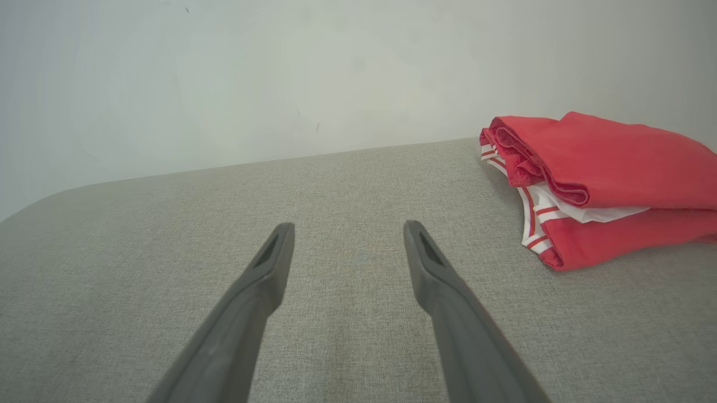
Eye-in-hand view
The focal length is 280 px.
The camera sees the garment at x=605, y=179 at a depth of 18.5 cm.
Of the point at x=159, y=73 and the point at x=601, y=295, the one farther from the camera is the point at x=159, y=73.
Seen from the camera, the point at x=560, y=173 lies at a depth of 19.9 cm.
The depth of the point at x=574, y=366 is 15.2 cm.
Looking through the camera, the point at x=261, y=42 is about 48.7 cm away.
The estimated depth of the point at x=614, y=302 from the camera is 17.5 cm.
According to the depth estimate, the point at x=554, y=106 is 52.8 cm from the camera.
